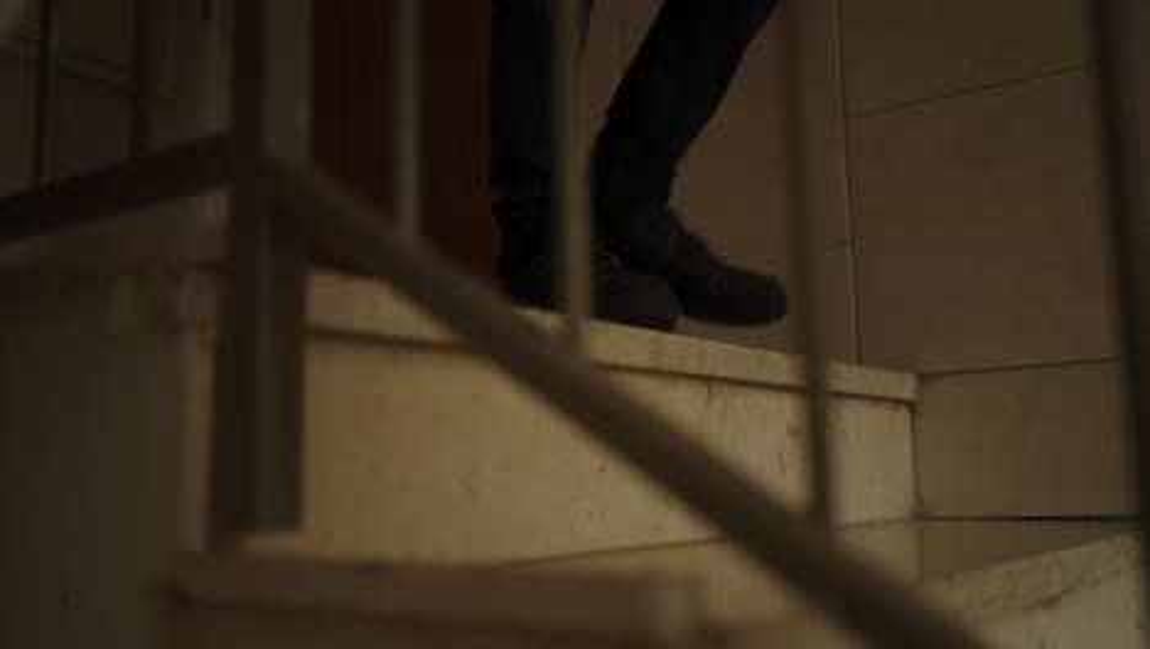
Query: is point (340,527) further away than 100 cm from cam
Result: yes
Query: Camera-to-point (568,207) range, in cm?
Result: 179 cm
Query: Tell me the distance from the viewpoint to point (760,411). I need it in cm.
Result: 250 cm
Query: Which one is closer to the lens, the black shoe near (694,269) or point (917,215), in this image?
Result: the black shoe near (694,269)
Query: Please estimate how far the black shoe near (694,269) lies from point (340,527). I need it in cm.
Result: 88 cm
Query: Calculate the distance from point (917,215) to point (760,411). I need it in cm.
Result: 85 cm
